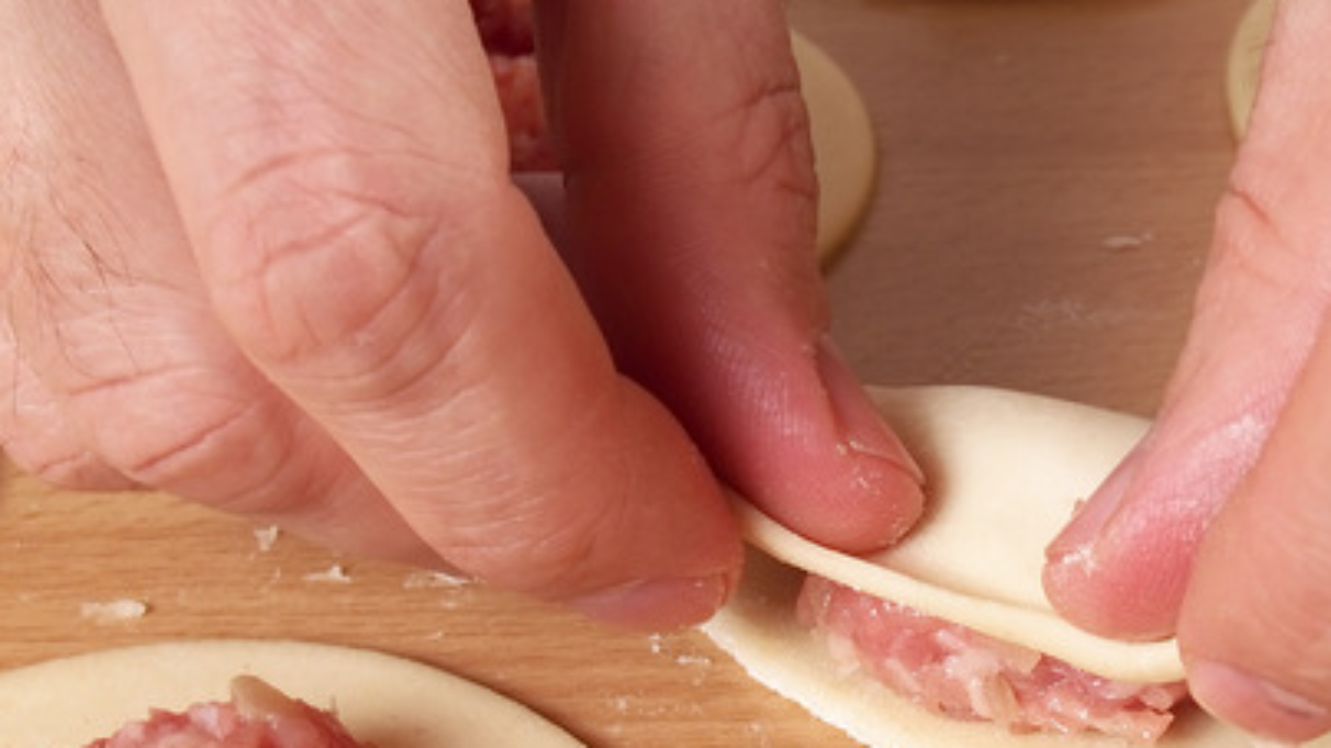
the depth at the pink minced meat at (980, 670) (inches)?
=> approx. 11.0 inches
